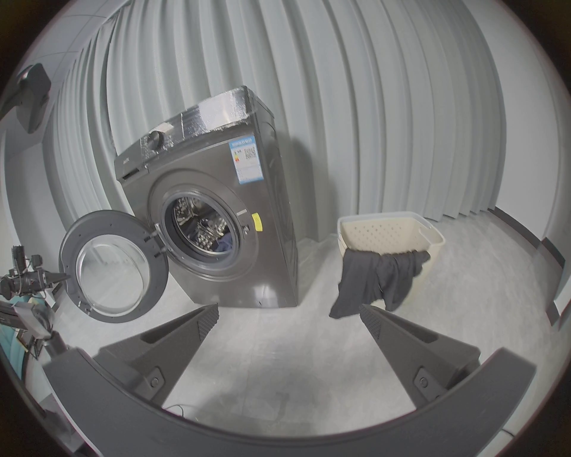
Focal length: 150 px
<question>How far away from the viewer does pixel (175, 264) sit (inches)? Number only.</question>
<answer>23.4</answer>
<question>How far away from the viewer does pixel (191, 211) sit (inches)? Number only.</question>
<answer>31.6</answer>
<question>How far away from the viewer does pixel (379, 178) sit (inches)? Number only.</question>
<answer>33.2</answer>
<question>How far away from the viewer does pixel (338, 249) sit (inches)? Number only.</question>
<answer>39.6</answer>
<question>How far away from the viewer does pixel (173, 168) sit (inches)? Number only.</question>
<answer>14.8</answer>
